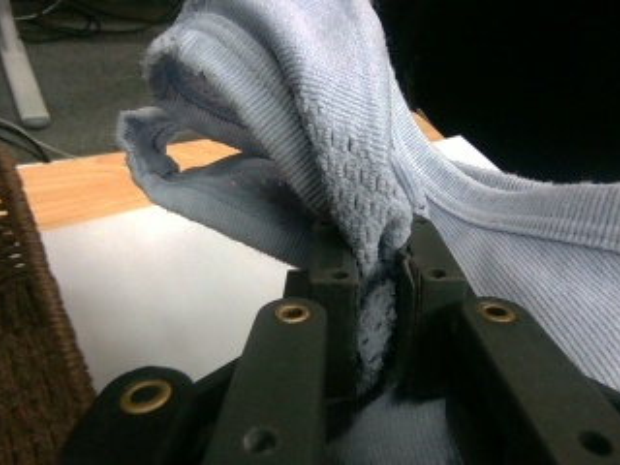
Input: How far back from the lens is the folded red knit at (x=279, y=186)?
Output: I don't see the folded red knit anywhere in the frame.
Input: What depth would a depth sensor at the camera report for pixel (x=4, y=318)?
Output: 0.278 m
